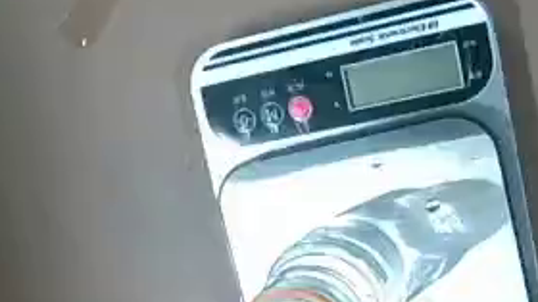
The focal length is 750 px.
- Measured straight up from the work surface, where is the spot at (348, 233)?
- approx. 0.042 m
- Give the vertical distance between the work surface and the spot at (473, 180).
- approx. 0.033 m
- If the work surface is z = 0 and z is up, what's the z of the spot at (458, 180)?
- approx. 0.032 m
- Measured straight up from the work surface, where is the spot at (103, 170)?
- approx. 0.000 m
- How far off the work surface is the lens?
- approx. 0.369 m
